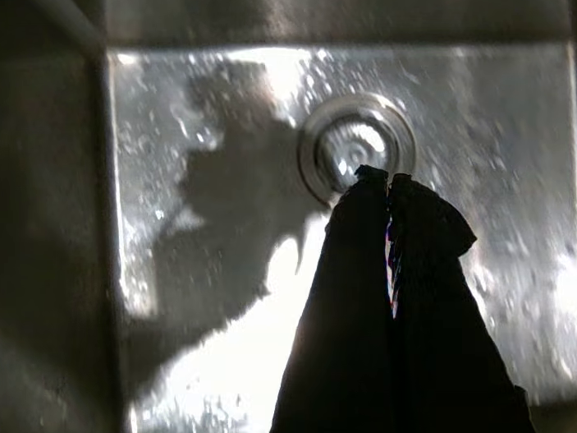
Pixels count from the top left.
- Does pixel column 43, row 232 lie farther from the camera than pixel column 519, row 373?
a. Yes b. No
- b
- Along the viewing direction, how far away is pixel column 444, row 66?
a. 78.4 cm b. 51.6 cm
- b
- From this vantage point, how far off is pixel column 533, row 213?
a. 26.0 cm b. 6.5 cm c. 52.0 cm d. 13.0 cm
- c
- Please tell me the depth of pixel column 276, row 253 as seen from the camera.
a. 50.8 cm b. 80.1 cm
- a
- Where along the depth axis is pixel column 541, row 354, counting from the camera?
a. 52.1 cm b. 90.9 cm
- a
